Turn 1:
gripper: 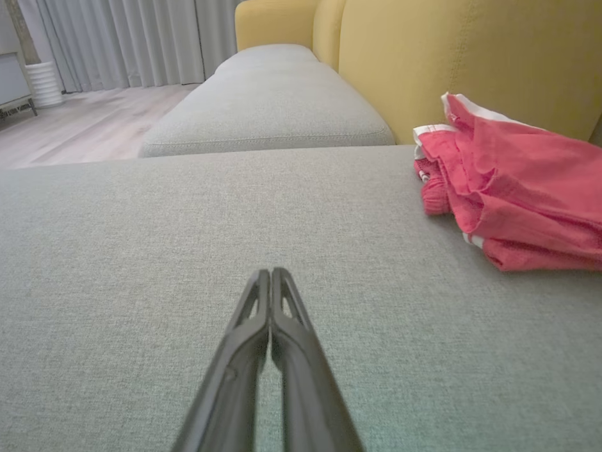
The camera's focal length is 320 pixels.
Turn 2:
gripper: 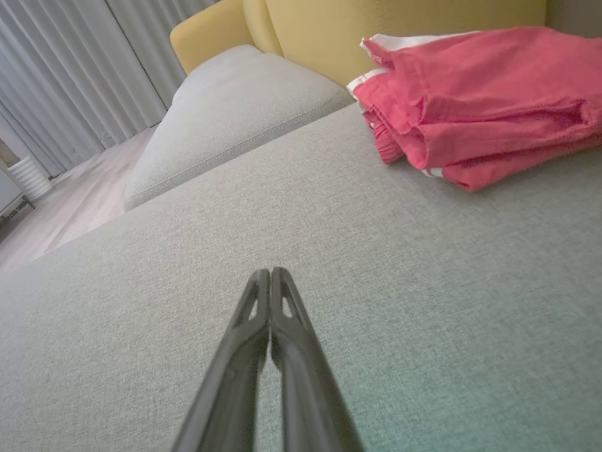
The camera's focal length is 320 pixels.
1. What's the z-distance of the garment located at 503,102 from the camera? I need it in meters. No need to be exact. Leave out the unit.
0.21
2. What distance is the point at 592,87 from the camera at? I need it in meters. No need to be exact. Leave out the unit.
0.22
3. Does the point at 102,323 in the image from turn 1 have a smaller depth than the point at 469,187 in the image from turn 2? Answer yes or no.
yes
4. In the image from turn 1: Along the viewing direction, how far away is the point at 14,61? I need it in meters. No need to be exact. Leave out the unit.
2.32
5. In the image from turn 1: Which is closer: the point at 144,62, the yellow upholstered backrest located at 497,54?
yellow upholstered backrest located at 497,54
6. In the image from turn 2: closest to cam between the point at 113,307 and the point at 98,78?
point at 113,307
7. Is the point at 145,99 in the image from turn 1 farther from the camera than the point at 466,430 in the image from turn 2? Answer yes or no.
yes
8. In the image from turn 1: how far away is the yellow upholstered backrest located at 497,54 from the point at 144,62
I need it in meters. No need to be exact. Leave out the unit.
3.85
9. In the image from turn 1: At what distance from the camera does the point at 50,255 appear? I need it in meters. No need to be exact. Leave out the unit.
0.23
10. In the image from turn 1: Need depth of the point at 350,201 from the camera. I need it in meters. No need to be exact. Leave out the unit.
0.31
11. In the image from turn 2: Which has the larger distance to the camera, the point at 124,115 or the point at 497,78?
point at 124,115
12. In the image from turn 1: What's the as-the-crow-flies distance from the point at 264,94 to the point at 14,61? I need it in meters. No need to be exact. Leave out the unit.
2.83
